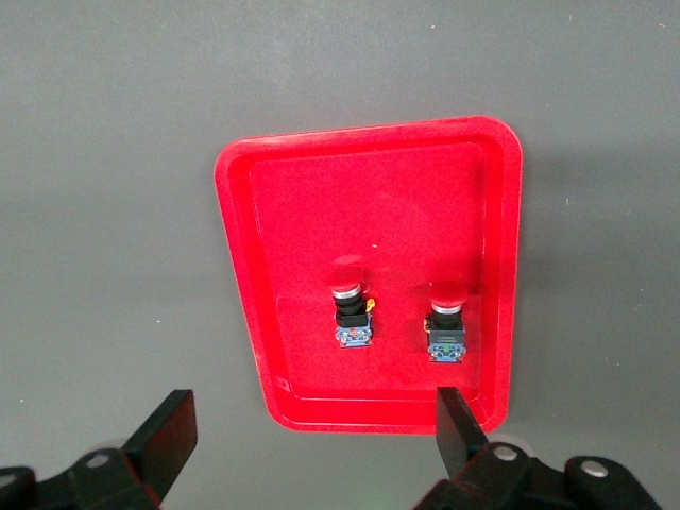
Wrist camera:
Which has the larger distance to the camera, the red tray at (361, 202) or the spot at (352, 492)? The spot at (352, 492).
What is the depth value of the spot at (326, 305), in cm? Around 44.2 cm.
Does the camera see the spot at (396, 197) from a shorter distance than the spot at (661, 443)? True or false? True.
Find the difference in distance from the camera, the spot at (304, 448) versus the spot at (356, 152). (Unit: cm) Around 15.9 cm.
Find the depth of the spot at (477, 206). (Unit: cm) Around 37.7 cm.
